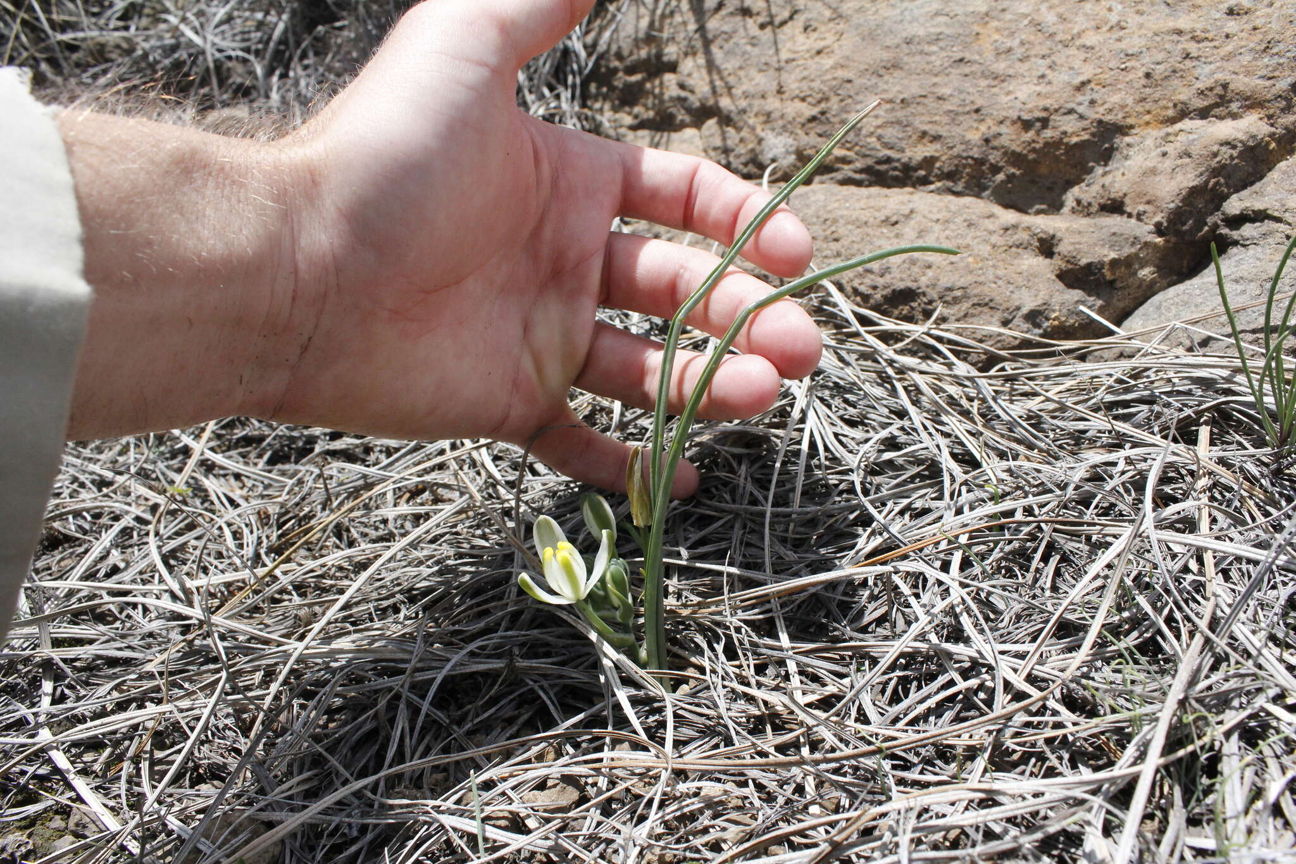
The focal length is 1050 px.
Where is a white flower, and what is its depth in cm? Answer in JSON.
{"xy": [564, 565], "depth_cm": 27.6}
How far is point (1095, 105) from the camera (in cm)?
38.2
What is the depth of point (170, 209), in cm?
29.5
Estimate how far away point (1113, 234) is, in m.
0.378
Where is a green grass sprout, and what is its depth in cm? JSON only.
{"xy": [698, 392], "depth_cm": 27.2}
